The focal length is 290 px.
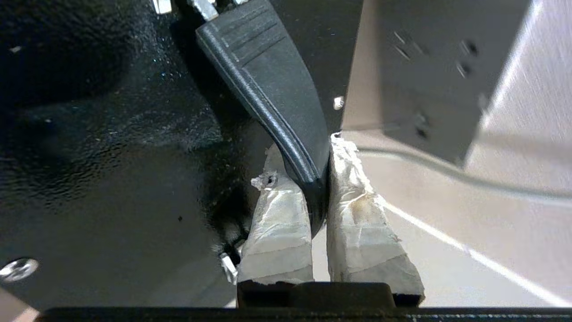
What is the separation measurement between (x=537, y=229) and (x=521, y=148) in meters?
0.090

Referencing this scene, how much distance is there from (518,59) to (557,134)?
0.224ft

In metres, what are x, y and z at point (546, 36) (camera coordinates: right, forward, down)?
(0.141, 0.155, -0.068)

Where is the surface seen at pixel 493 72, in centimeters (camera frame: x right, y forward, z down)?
(13.3, 18.4, -5.8)

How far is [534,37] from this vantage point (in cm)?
15.8

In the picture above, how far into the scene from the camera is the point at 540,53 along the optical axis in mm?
162

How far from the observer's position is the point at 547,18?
0.486 ft

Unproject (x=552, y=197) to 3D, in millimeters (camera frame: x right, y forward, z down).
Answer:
(227, 244, 30)

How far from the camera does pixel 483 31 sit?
0.169m

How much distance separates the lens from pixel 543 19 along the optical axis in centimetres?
14.9

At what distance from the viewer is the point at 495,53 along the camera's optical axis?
0.175 meters

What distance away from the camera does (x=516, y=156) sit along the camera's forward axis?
22.9 cm

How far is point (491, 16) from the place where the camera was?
161mm

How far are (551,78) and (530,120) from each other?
0.037 meters

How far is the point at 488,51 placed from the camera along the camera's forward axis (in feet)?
0.578
